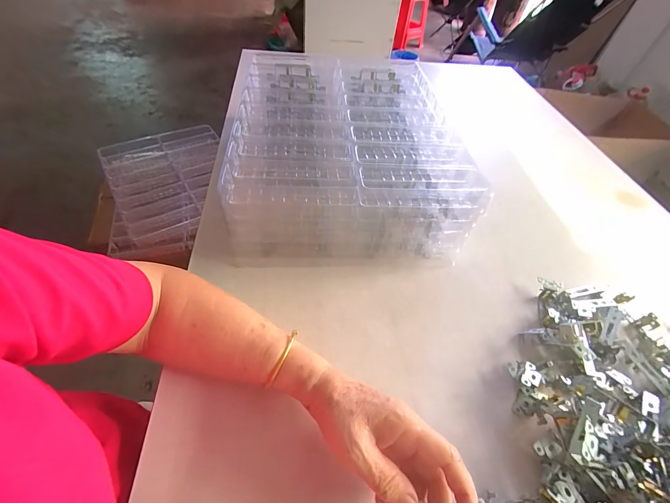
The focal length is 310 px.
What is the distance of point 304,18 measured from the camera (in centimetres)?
207.2

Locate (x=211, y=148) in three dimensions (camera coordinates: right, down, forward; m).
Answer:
(-0.408, -0.340, 1.017)

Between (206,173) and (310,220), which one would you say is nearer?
(310,220)

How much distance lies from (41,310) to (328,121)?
0.42 m

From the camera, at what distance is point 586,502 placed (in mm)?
290

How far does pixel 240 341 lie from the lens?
31.1 cm

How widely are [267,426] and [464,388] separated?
0.755ft

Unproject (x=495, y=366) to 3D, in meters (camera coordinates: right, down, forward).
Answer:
(0.203, 0.145, 0.390)

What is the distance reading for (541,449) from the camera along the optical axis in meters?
0.31

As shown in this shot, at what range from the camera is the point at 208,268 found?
1.462 feet

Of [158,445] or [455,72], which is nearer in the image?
[158,445]

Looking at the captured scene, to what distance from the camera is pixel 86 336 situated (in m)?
0.27

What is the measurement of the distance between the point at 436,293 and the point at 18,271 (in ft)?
1.44

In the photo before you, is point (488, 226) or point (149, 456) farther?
point (488, 226)

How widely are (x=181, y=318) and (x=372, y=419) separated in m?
0.21

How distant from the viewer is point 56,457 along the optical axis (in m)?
0.19

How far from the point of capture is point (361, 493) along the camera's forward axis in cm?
28.6

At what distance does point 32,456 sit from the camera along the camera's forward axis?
0.583 feet

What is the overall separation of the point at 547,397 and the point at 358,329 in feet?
0.76

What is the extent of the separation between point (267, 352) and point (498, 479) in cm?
27.4

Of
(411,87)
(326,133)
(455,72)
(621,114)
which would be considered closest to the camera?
(326,133)

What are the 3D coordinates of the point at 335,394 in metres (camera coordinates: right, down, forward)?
(0.000, 0.127, 0.274)

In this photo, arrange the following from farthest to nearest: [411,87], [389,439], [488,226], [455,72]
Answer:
[455,72] → [411,87] → [488,226] → [389,439]
